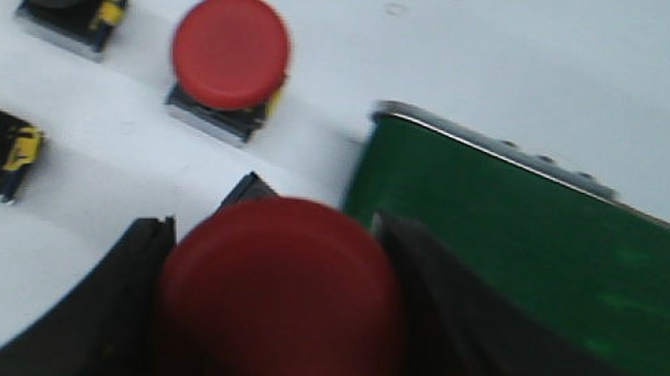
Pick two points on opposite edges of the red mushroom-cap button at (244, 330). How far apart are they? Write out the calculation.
Physical size ≈ 3.6 cm
Opposite edges: (152, 330), (402, 330)
Size in pixels = 402 - 152 = 250 px
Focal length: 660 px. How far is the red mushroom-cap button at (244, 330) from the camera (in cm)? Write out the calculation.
Distance = focal length * physical size / size in pixels = 660 * 3.6 / 250 = 9.5 cm
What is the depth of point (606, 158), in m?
0.29
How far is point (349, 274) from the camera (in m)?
0.10
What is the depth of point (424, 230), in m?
0.11
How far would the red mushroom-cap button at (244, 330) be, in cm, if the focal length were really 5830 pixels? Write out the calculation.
Distance = focal length * physical size / size in pixels = 5830 * 3.6 / 250 = 84.0 cm
